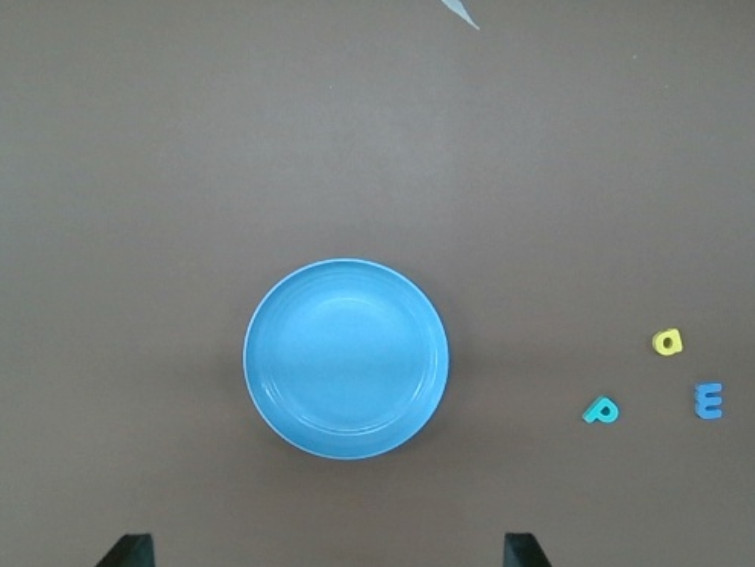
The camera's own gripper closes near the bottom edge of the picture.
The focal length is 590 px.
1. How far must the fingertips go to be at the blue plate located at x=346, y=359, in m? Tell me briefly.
About 0.426 m from the blue plate located at x=346, y=359.
